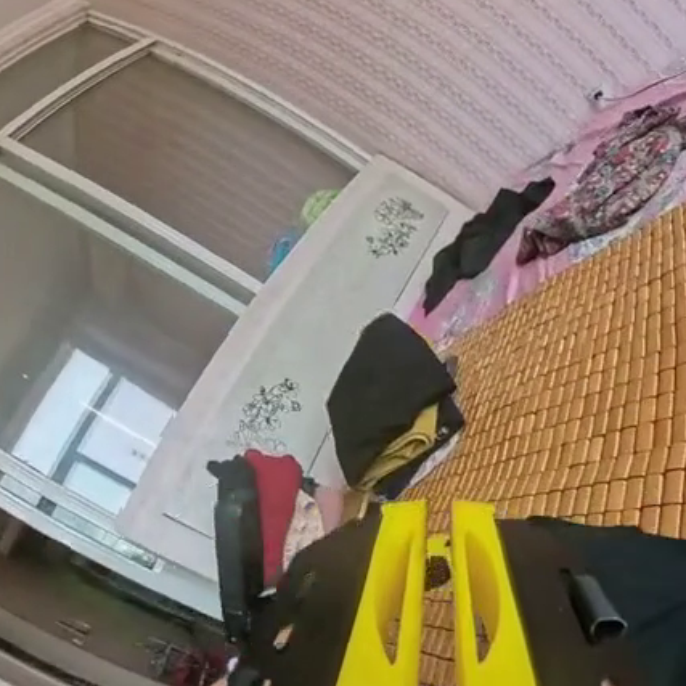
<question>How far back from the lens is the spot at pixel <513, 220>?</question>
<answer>I'd estimate 1302 mm.</answer>
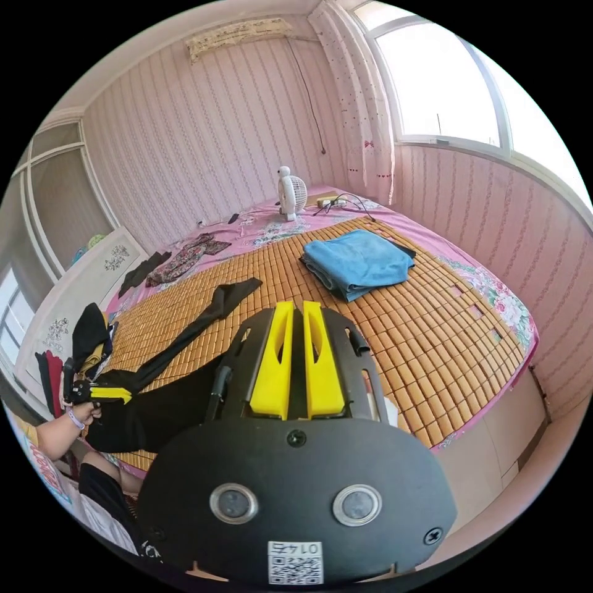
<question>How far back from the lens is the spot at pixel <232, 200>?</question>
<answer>I'd estimate 1362 mm.</answer>
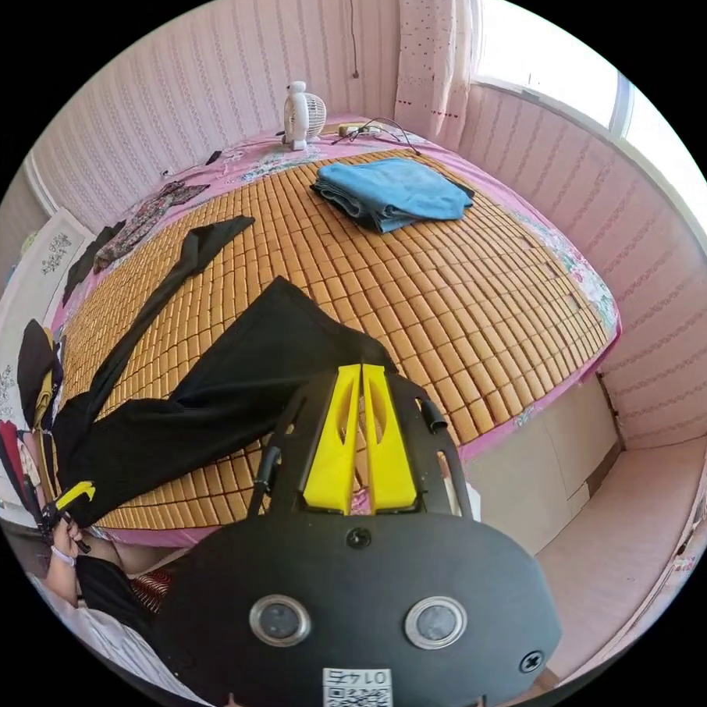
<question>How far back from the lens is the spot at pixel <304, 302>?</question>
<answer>I'd estimate 274 mm.</answer>
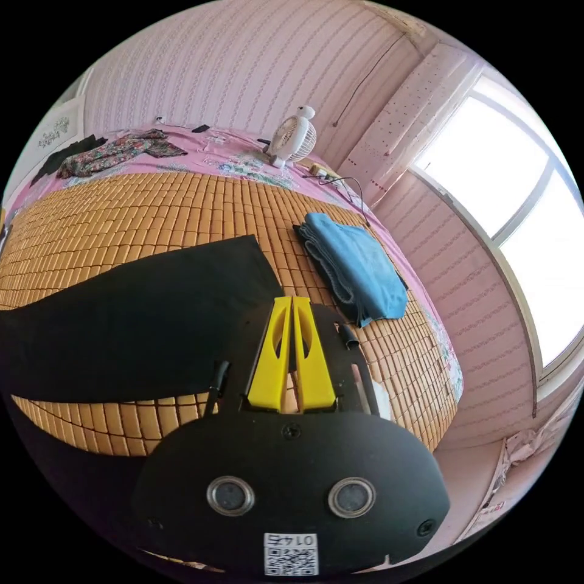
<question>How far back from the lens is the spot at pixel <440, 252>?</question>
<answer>I'd estimate 781 mm.</answer>
